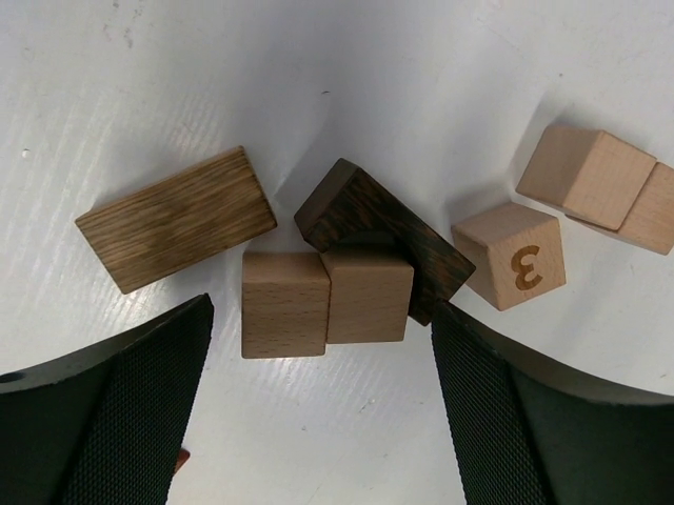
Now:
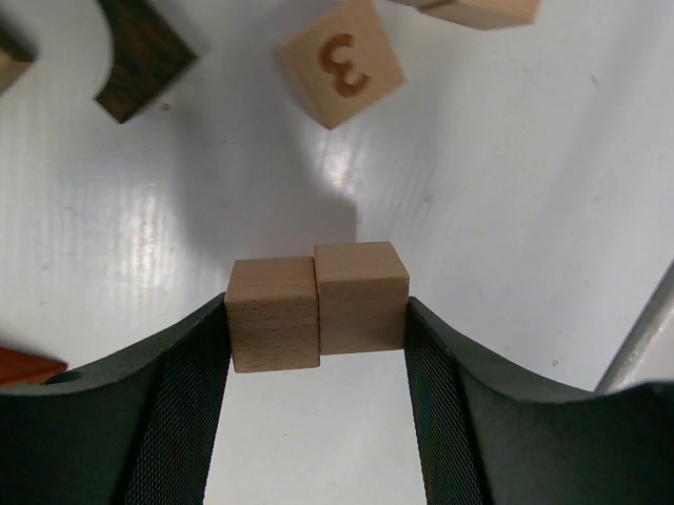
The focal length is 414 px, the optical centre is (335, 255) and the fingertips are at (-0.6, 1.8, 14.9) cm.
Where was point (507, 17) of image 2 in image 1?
[651, 248]
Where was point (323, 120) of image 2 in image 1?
[498, 303]
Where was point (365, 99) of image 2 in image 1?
[534, 292]
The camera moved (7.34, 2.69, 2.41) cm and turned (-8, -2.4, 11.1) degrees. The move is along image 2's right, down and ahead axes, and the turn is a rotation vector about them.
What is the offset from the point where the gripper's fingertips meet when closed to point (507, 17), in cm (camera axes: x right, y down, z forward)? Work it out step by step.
Match in image 1: (651, 248)
Lens distortion: small
Without the rotation = (651, 248) rotated by (8, 2.4, -11.1) degrees = (674, 122)
Disparity in x = 674 - 507 = 167 px
Pixels from centre = 674 - 335 = 339 px
Depth = (focal length * move right - pixels from centre * move ahead) / disparity = (414 * 7.34 - 339 * 2.41) / 167 = (3038.76 - 816.99) / 167 = 2221.77 / 167 = 13.3 cm
Right of the camera ≈ 5.6 cm
Down from the camera ≈ -7.8 cm
Offset = (right, down, depth) - fingertips = (5.6, -7.8, 13.3) - (-0.6, 1.8, 14.9) = (6.2, -9.6, -1.6) cm
Is that point where the fingertips would close? no
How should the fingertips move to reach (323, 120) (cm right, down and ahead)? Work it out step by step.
Match in image 1: (498, 303)
Lens distortion: small
Without the rotation = (498, 303) rotated by (8, 2.4, -11.1) degrees = (519, 211)
Disparity in x = 519 - 323 = 196 px
Pixels from centre = 519 - 335 = 184 px
Depth = (focal length * move right - pixels from centre * move ahead) / disparity = (414 * 7.34 - 184 * 2.41) / 196 = (3038.76 - 443.44) / 196 = 2595.32 / 196 = 13.2 cm
Right of the camera = (x - centre x) * depth / focal length = (323 - 335) * 13.2 / 414 = -0.4 cm
Down from the camera = (y - centre y) * depth / focal length = (120 - 255) * 13.2 / 414 = -4.3 cm
Offset = (right, down, depth) - fingertips = (-0.4, -4.3, 13.2) - (-0.6, 1.8, 14.9) = (0.2, -6.1, -1.7) cm
Is that point where the fingertips would close? no
